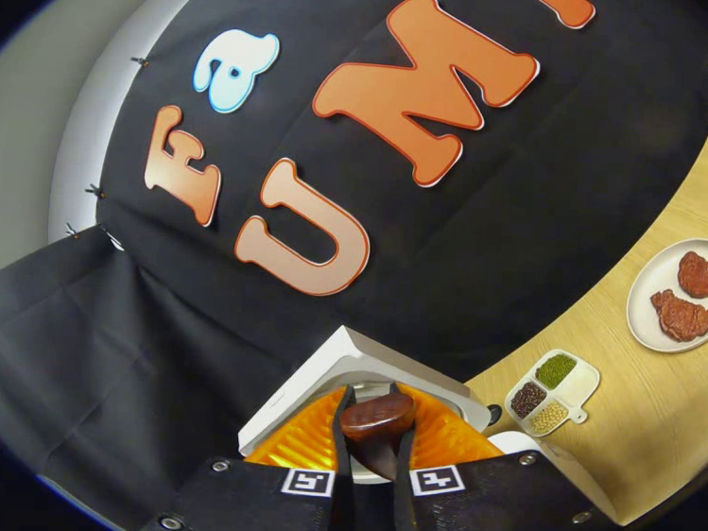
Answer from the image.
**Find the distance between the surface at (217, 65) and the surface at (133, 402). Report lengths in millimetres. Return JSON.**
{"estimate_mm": 920}

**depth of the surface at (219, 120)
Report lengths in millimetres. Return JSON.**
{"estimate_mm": 585}

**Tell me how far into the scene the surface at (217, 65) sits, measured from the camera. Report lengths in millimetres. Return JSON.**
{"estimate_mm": 513}

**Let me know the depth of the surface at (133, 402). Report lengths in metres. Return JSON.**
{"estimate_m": 0.507}

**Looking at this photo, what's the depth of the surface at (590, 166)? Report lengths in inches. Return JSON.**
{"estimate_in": 16.9}

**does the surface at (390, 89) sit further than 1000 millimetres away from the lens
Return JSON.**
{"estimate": false}

